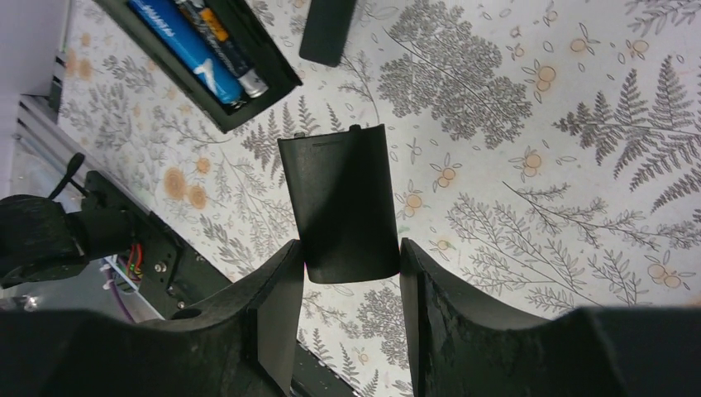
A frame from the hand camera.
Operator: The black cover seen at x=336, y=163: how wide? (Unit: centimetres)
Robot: 3.8 centimetres
